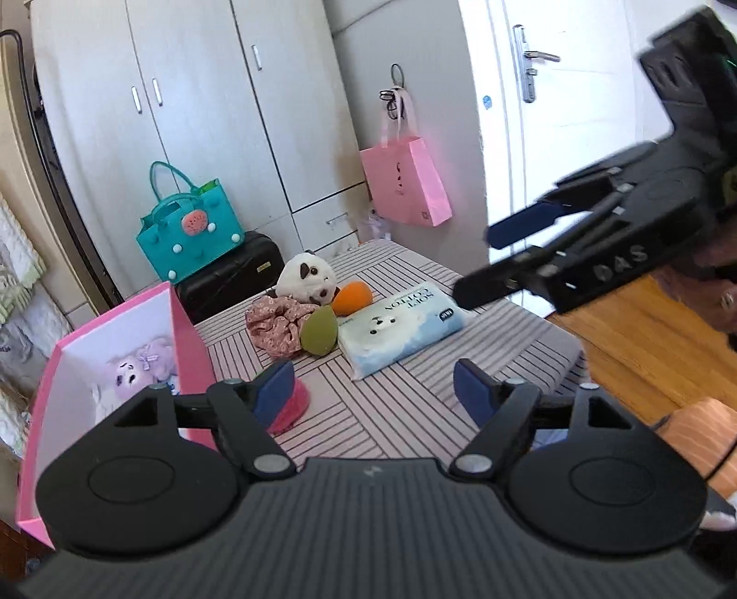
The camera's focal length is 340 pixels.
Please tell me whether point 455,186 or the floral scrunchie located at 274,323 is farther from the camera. Point 455,186 is further.
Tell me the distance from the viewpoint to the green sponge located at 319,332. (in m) Looks like 0.375 m.
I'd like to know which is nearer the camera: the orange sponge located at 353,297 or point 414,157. The nearer one is the orange sponge located at 353,297.
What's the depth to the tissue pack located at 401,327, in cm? It's about 36.8 cm away.
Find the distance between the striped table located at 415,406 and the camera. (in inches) 12.0 in from the camera.
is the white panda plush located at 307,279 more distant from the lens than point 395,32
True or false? False.
